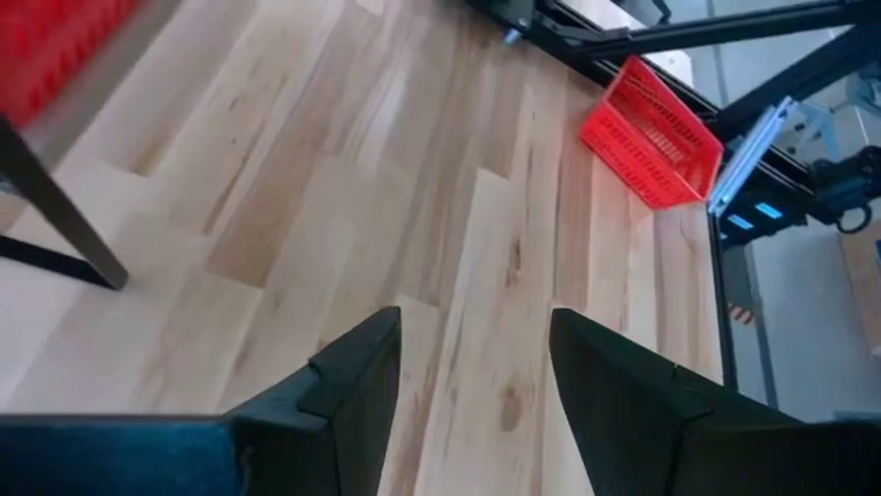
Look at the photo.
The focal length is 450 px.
Can I get the width of the red basket near [631, 131]?
a. 766 mm
b. 79 mm
c. 169 mm
d. 360 mm
c. 169 mm

The red basket near [631, 131] — depth?
a. 457 mm
b. 250 mm
c. 833 mm
a. 457 mm

